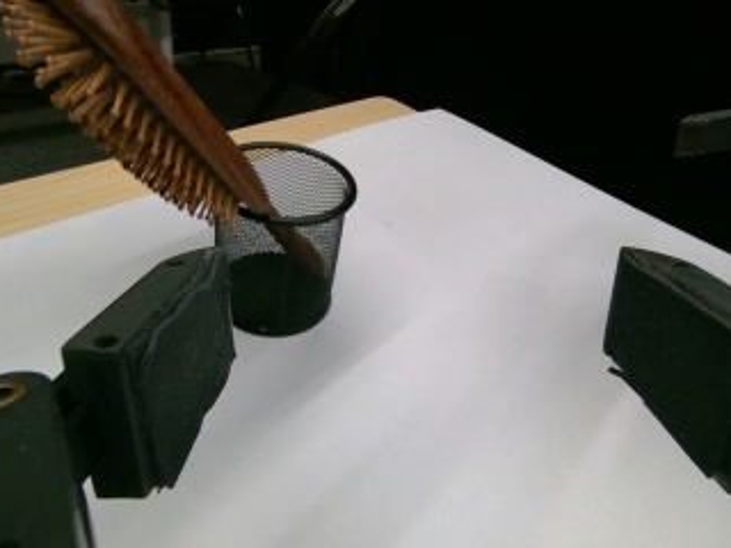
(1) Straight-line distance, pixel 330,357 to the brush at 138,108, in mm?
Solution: 194 millimetres
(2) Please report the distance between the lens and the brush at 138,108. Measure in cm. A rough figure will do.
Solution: 19 centimetres
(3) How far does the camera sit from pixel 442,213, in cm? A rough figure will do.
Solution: 49 centimetres
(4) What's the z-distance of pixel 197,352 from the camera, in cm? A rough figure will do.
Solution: 9 centimetres
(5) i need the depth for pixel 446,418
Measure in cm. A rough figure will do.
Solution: 31 centimetres
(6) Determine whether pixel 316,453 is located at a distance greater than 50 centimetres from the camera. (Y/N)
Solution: N
